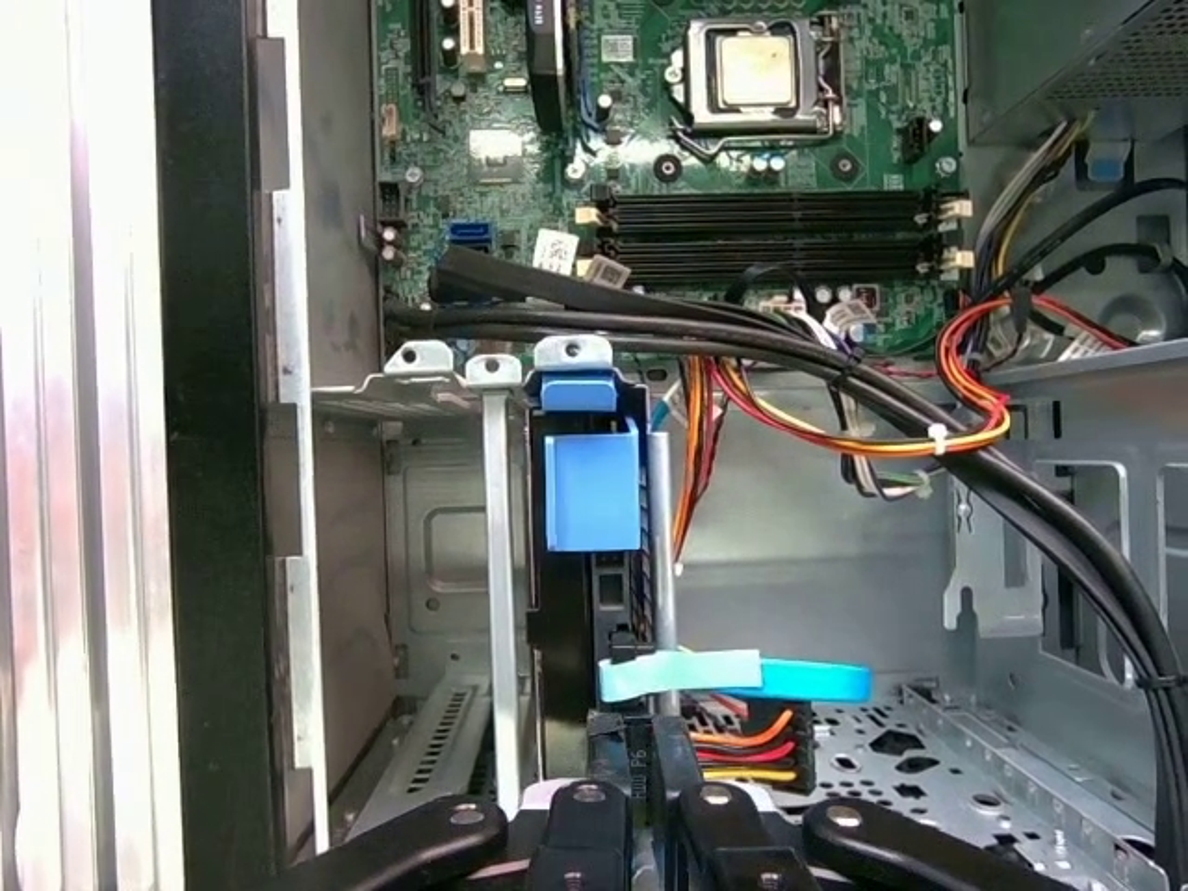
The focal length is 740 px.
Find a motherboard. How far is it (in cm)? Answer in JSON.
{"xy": [698, 143], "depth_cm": 30.7}
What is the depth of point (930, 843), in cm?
9.6
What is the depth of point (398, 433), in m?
0.317
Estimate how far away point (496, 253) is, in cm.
30.5
